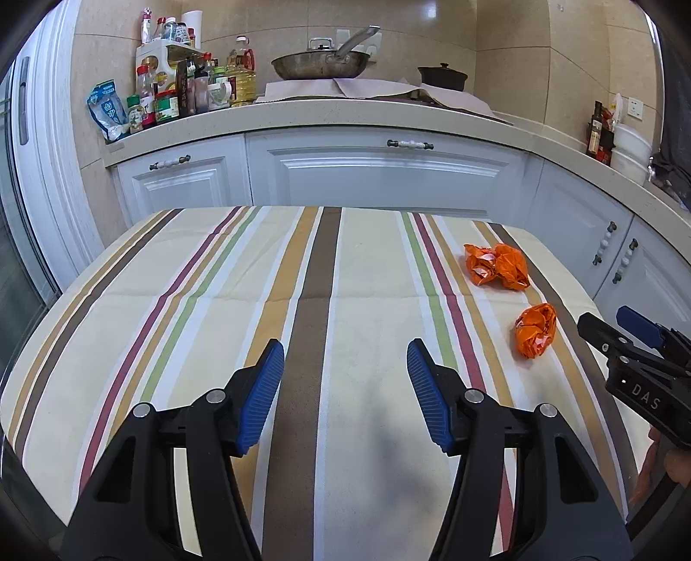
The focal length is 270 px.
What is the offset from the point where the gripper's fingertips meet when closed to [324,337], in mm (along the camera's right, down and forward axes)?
(-18, 14, 88)

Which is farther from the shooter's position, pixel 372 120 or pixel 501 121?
pixel 501 121

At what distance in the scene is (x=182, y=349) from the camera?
7.80 inches

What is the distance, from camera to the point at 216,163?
0.54 meters

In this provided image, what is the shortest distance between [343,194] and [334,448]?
589mm

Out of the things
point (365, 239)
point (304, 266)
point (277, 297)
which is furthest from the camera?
point (365, 239)

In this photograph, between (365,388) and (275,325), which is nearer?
(365,388)

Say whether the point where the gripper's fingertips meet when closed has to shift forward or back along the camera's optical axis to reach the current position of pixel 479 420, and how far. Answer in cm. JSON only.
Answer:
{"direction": "back", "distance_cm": 6.8}

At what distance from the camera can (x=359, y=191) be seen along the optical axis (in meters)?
0.64

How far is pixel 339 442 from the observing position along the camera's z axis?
0.489 feet

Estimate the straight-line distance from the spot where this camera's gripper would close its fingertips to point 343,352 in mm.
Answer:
80

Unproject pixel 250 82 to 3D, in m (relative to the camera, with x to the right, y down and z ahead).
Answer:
(-0.320, -0.654, 0.667)

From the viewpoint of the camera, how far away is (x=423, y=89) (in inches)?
20.63

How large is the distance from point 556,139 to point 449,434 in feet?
3.42

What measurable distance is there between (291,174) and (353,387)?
0.55m

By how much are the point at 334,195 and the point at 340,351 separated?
0.51m

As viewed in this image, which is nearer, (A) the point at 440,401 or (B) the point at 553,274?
(A) the point at 440,401

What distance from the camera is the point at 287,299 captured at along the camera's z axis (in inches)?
9.99

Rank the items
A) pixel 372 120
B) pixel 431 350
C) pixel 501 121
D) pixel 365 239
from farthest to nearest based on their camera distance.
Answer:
pixel 501 121 > pixel 372 120 > pixel 365 239 > pixel 431 350

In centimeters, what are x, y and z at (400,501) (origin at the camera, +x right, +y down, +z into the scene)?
(3.2, 13.3, 11.6)

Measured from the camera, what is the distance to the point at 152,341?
7.86 inches

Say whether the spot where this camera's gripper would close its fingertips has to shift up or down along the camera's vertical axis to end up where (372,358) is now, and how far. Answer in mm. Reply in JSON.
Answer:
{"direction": "down", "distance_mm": 28}

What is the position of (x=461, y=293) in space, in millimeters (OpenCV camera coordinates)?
(123, 16, 267)

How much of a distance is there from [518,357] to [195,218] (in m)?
0.50

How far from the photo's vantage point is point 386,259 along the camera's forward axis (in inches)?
12.32

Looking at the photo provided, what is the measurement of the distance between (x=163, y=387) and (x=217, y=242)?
8.85 inches

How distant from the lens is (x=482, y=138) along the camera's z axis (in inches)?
22.19
